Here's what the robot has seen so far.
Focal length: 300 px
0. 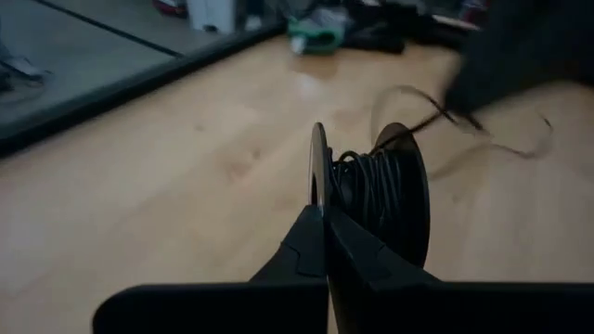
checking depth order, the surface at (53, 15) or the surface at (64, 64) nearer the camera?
surface at (64, 64)
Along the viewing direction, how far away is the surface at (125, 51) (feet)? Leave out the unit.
7.3
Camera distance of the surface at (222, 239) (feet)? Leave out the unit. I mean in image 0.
0.7
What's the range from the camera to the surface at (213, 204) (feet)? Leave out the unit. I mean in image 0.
0.7
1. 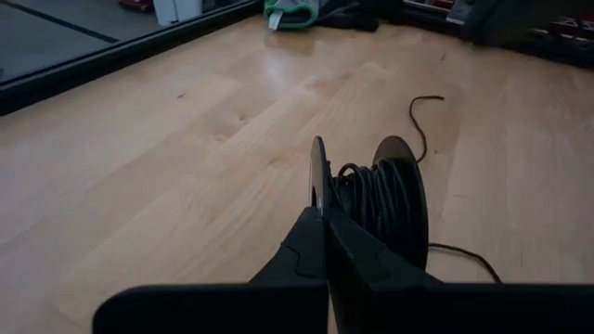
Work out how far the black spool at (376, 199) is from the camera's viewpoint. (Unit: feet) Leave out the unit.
0.4
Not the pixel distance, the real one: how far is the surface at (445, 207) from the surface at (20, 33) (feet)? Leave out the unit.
10.0
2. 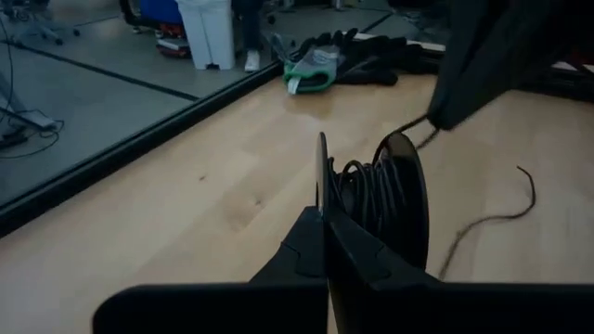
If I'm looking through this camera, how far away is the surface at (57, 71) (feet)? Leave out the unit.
9.1
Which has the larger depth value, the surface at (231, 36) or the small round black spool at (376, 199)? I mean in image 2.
surface at (231, 36)
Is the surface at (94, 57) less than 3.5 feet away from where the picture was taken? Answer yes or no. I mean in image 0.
no
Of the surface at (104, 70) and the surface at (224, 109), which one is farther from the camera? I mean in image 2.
surface at (104, 70)
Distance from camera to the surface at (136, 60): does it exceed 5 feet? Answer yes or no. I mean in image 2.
yes
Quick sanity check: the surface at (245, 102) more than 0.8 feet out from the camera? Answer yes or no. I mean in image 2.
yes
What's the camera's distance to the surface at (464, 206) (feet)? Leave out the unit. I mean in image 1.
0.7
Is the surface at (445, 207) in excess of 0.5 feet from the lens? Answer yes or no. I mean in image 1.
yes
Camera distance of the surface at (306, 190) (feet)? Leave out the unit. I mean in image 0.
0.8
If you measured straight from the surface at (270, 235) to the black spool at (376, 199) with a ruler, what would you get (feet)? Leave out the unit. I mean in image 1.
0.3
